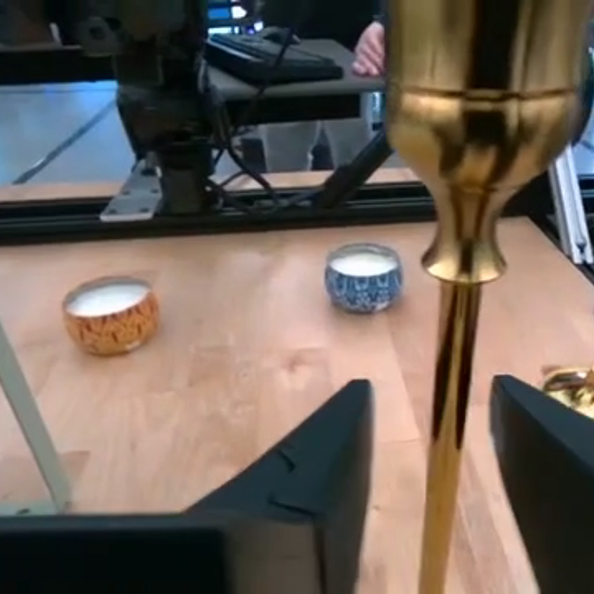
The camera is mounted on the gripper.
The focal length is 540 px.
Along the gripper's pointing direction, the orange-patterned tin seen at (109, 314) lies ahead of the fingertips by 0.234 m.
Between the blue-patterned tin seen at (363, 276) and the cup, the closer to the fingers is the cup.
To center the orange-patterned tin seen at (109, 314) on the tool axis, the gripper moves 0.190 m to the left and 0.073 m down.
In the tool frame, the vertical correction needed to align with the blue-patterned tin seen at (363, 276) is 0.063 m down.
